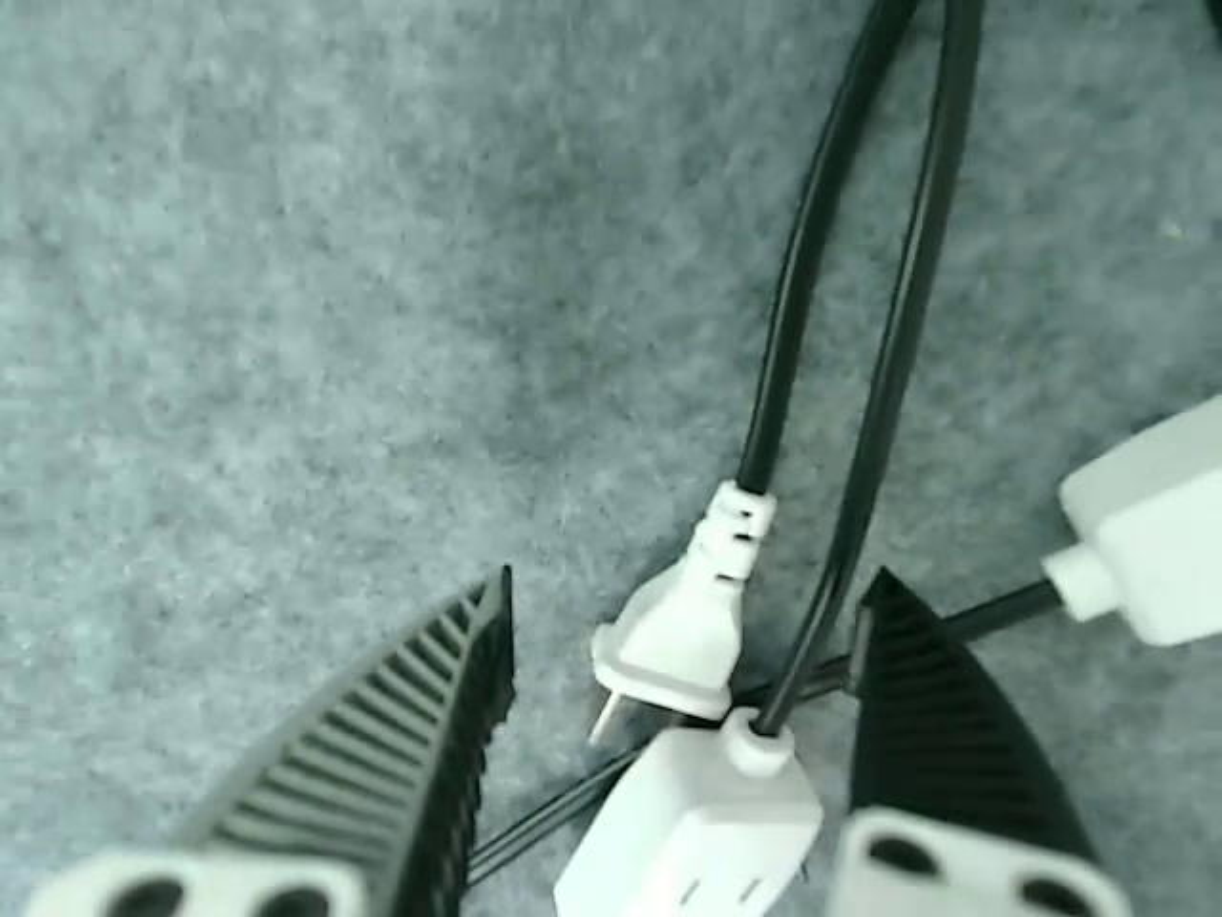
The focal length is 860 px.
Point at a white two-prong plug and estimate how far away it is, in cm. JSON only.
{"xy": [673, 648], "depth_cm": 14.7}
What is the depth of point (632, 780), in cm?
15.2
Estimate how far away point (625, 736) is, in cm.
16.4
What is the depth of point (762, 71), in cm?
12.5
